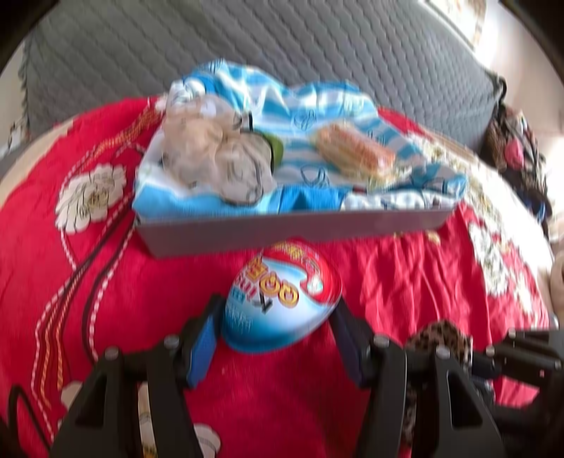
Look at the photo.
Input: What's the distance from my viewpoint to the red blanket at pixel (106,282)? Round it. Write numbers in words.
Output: twelve centimetres
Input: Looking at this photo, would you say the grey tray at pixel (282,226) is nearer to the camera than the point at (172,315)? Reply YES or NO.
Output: NO
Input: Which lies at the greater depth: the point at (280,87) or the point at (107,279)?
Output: the point at (280,87)
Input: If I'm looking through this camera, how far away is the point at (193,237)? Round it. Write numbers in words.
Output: thirteen centimetres
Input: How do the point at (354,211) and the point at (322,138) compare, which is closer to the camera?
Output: the point at (354,211)
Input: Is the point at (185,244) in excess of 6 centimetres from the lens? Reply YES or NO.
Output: YES
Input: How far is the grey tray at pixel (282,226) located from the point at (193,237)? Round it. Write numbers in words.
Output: six centimetres
